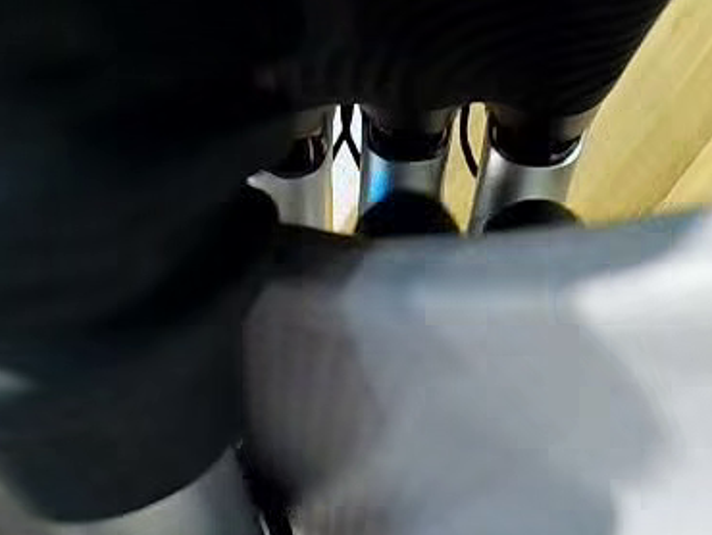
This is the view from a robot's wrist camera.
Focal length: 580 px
Operator: Report the depth value at pixel (x=455, y=262).
(A) 3 inches (B) 6 inches
Robot: A
Operator: Report the depth value at pixel (x=295, y=316).
(A) 3 inches (B) 5 inches
Robot: A
Operator: Report the depth value at pixel (x=466, y=495).
(A) 6 inches (B) 3 inches
Robot: B
